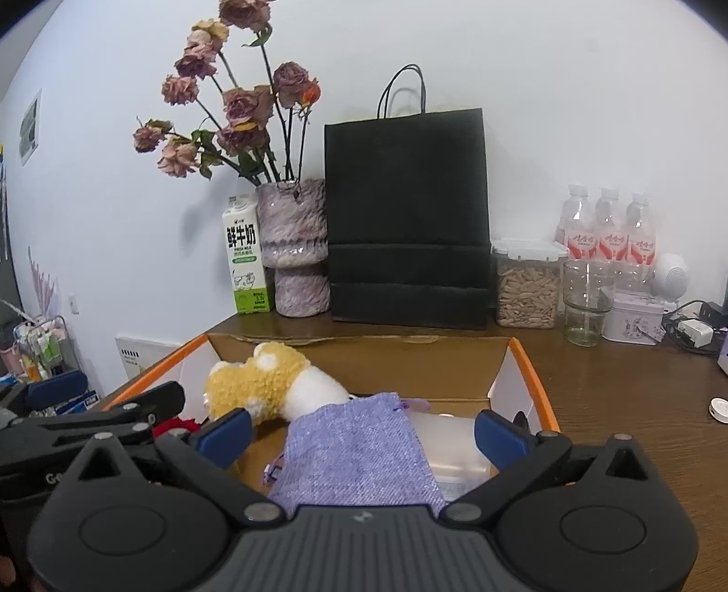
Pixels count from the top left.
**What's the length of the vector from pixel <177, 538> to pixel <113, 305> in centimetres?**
132.5 cm.

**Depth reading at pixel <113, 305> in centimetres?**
101.8 cm.

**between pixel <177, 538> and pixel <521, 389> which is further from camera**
Pixel <521, 389>.

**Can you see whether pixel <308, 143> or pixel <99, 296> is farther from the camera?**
Pixel <99, 296>.

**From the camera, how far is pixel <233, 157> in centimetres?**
57.9 cm.

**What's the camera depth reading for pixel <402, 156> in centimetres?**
48.0 cm.

